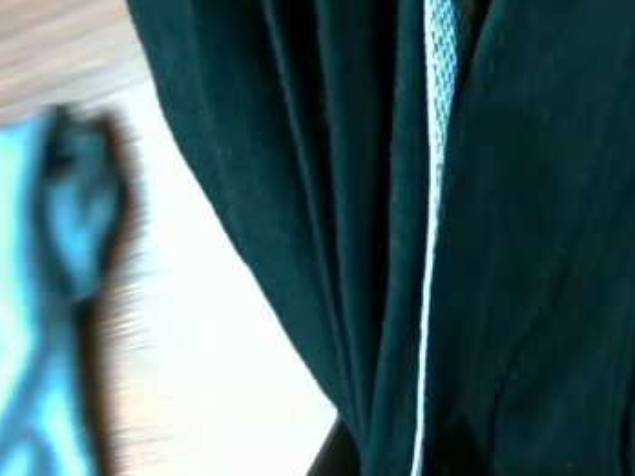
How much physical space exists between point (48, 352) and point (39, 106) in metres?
0.13

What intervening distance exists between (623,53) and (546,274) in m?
0.08

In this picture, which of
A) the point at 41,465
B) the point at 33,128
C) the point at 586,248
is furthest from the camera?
the point at 41,465

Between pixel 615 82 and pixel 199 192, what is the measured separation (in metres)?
0.20

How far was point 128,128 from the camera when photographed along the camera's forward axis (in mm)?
313

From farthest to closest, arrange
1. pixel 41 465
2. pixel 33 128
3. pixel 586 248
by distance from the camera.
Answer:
pixel 41 465 → pixel 33 128 → pixel 586 248

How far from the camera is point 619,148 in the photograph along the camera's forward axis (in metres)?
0.20

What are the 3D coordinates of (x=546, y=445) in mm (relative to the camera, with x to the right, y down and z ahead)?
(90, 82, 224)

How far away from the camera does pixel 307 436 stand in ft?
0.96

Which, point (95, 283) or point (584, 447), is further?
point (95, 283)

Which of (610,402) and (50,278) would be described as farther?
(50,278)

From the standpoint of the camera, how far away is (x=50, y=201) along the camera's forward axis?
29.3 centimetres

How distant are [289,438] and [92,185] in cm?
15.4

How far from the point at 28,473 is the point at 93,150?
0.528 ft

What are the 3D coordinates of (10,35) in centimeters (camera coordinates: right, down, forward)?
(-15.8, -10.6, 33.3)

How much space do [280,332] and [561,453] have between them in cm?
13.9

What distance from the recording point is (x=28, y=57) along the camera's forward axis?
330 millimetres

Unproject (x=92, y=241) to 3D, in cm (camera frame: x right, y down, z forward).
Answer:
(-10.5, 0.2, 30.1)

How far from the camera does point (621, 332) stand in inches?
8.50

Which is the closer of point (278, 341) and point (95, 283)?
point (278, 341)

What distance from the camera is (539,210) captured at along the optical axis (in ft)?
0.66

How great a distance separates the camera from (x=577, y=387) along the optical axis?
21.9 cm

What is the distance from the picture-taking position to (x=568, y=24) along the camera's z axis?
0.19 meters
